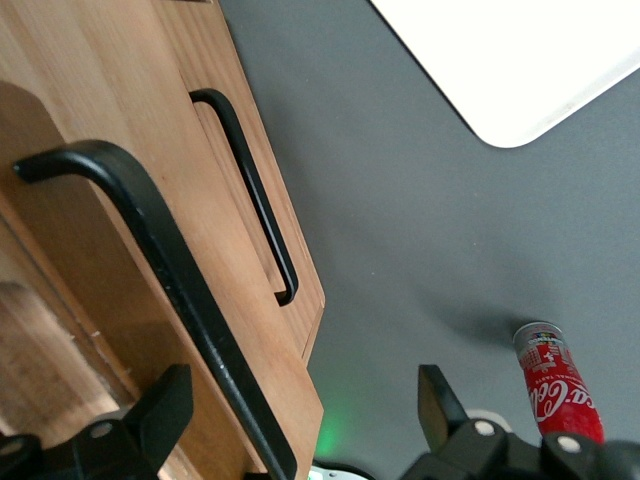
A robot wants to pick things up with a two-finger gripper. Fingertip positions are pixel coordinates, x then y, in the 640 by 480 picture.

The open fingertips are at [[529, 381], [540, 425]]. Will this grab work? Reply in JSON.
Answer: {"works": true}

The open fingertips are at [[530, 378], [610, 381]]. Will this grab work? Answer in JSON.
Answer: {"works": false, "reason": "misses"}

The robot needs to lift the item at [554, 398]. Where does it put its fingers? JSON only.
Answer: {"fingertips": [[527, 399], [604, 404]]}

